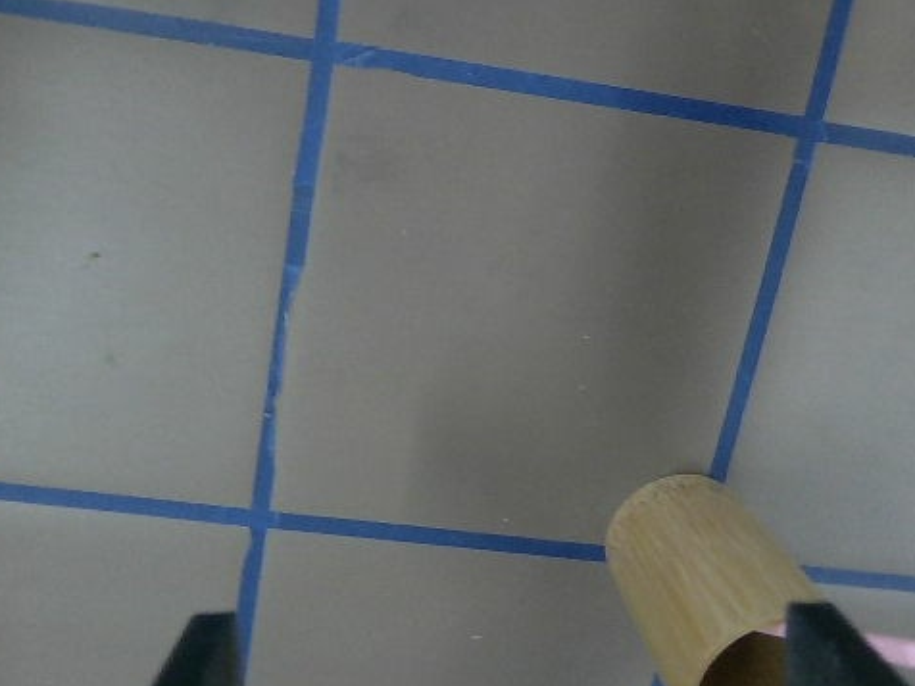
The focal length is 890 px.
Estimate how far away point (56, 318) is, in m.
0.433
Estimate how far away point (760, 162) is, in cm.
43.9
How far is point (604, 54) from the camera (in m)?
0.420
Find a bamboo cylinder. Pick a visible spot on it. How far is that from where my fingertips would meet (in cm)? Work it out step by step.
Where the fingertips would meet: pixel (506, 625), depth ~ 16.0 cm
Bamboo cylinder: pixel (702, 577), depth ~ 39.5 cm
Ahead = object depth - fingertip depth = 39.5 - 16.0 = 23.5 cm
Right of the fingertips ~ 10.4 cm
Down from the fingertips ~ 6.3 cm
Distance = sqrt(ahead**2 + right**2 + down**2) = sqrt(23.5**2 + 10.4**2 + 6.3**2) = 26.5 cm
